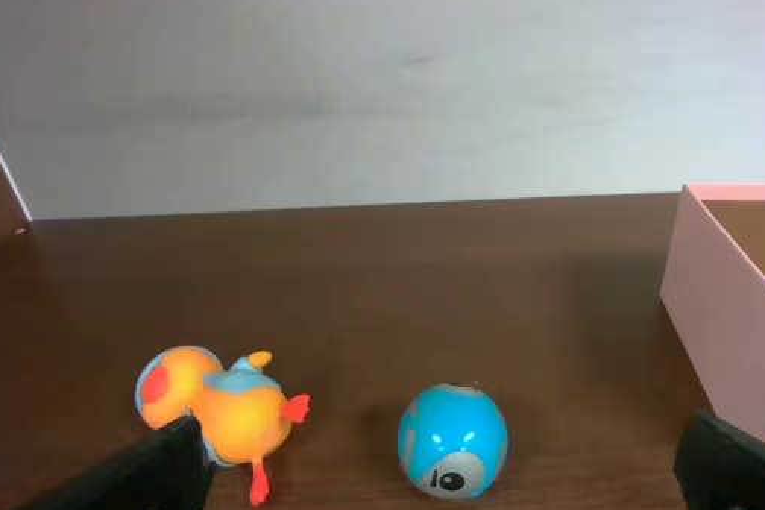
The orange toy stays where it is. Does the ball need to be moved left or right to reach it?
left

would the gripper's fingertips end up beyond the ball after going 18 centimetres forward?
Yes

Would 6.1 centimetres of travel straight ahead put the fingertips short of the orange toy?
Yes

